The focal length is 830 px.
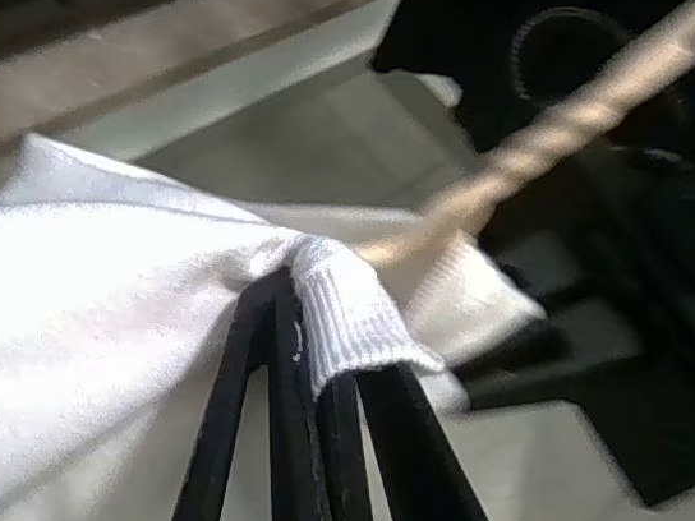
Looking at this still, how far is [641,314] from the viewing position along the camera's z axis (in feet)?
0.77

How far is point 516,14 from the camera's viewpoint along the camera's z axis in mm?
722

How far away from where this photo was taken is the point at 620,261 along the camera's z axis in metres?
0.24

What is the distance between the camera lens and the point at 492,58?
75.1 centimetres
